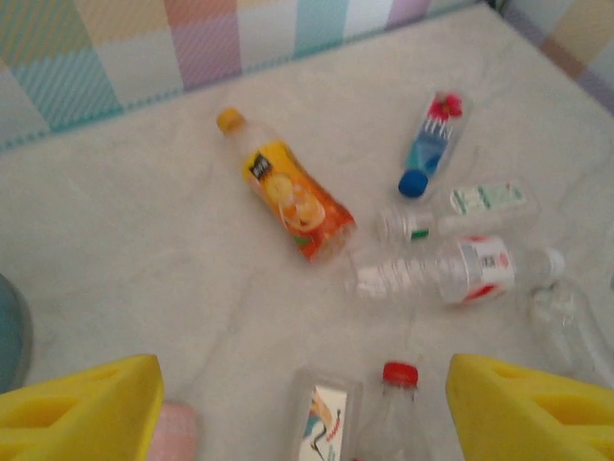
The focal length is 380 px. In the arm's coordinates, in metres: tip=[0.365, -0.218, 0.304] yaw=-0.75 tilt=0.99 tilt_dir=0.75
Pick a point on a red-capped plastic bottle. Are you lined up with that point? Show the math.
Red-capped plastic bottle: pixel (390, 436)
Where the gripper would land, going straight down: (271, 431)
Error right in the picture ≈ 0.095 m
Error up in the picture ≈ -0.007 m
Picture right, in the arm's axes = (cos(yaw), sin(yaw)) = (cos(-0.75), sin(-0.75)) = (0.732, -0.682)
Picture up, in the arm's axes = (-sin(yaw), cos(yaw)) = (0.682, 0.732)
Move = error right × picture right + error up × picture up = 0.095 × (0.732, -0.682) + (-0.007) × (0.682, 0.732) = (0.065, -0.070) m
Target = tip + move = (0.365, -0.218) + (0.065, -0.070) = (0.430, -0.288) m
Length of the move = √(0.065² + (-0.070)²) = 0.096 m
Lined up (within 0.02 m)? 0.096 ≥ 0.02, so no
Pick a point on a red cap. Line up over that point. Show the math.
Red cap: pixel (399, 374)
Where the gripper would land, going straight down: (271, 431)
Error right in the picture ≈ 0.106 m
Error up in the picture ≈ 0.040 m
Picture right, in the arm's axes = (cos(yaw), sin(yaw)) = (cos(-0.75), sin(-0.75)) = (0.732, -0.682)
Picture up, in the arm's axes = (-sin(yaw), cos(yaw)) = (0.682, 0.732)
Move = error right × picture right + error up × picture up = 0.106 × (0.732, -0.682) + 0.040 × (0.682, 0.732) = (0.105, -0.043) m
Target = tip + move = (0.365, -0.218) + (0.105, -0.043) = (0.470, -0.261) m
Length of the move = √(0.105² + (-0.043)²) = 0.113 m
Lined up to begin with (within 0.02 m)? 0.113 ≥ 0.02, so no
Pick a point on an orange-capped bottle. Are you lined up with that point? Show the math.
Orange-capped bottle: pixel (320, 225)
Where the gripper would land, going straight down: (271, 431)
Error right in the picture ≈ 0.040 m
Error up in the picture ≈ 0.173 m
Picture right, in the arm's axes = (cos(yaw), sin(yaw)) = (cos(-0.75), sin(-0.75)) = (0.732, -0.682)
Picture up, in the arm's axes = (-sin(yaw), cos(yaw)) = (0.682, 0.732)
Move = error right × picture right + error up × picture up = 0.040 × (0.732, -0.682) + 0.173 × (0.682, 0.732) = (0.147, 0.099) m
Target = tip + move = (0.365, -0.218) + (0.147, 0.099) = (0.512, -0.119) m
Length of the move = √(0.147² + 0.099²) = 0.177 m
Lined up (within 0.02 m)? 0.177 ≥ 0.02, so no
